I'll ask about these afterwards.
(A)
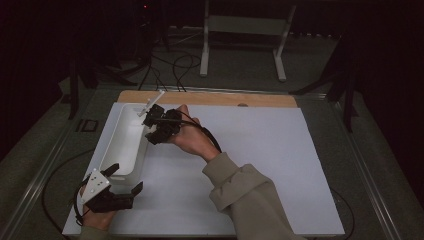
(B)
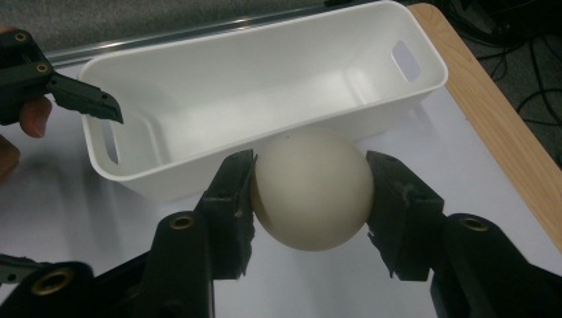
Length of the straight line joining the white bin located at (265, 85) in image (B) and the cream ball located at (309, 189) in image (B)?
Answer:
24.4 cm.
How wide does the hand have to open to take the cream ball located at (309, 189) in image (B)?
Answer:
3.6 cm.
